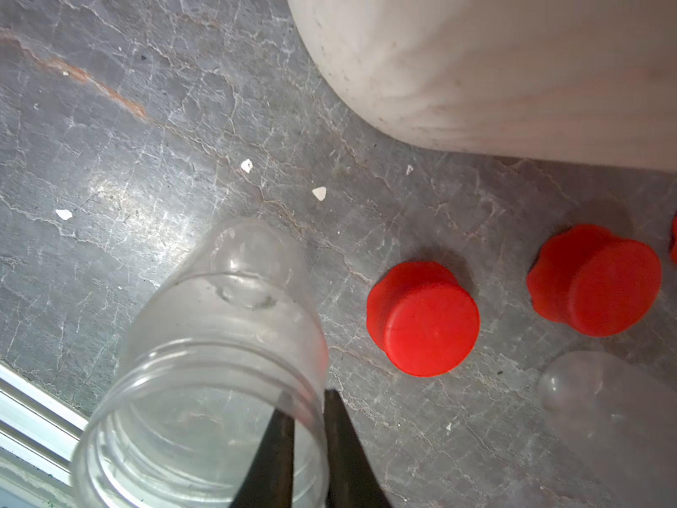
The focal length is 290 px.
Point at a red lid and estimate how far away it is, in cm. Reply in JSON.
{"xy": [422, 311], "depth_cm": 17.9}
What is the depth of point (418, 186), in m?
0.19
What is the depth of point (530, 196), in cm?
19.6
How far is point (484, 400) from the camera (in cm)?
24.0
